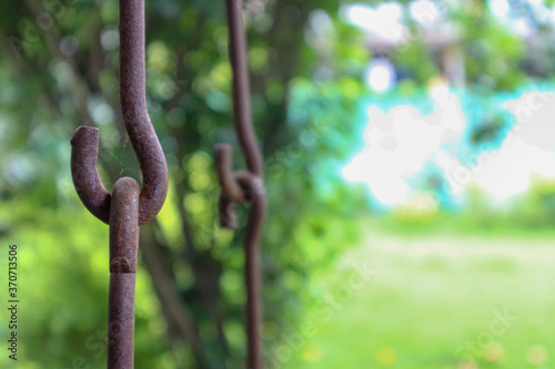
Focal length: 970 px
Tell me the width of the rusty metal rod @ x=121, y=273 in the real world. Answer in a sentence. A gripper closing on the rusty metal rod @ x=121, y=273 needs an opening of about 12mm.
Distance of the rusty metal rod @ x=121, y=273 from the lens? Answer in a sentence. The distance from the camera to the rusty metal rod @ x=121, y=273 comes out to 455mm.
